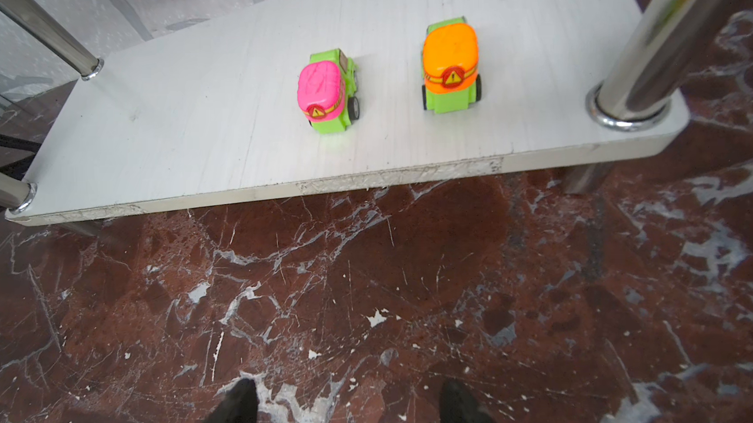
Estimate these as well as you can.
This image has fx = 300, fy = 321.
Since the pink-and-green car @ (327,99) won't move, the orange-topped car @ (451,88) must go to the left in the image to meet it.
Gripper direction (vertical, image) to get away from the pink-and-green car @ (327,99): down.
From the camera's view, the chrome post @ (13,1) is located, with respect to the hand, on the left.
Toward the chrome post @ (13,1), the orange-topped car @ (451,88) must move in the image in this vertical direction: up.
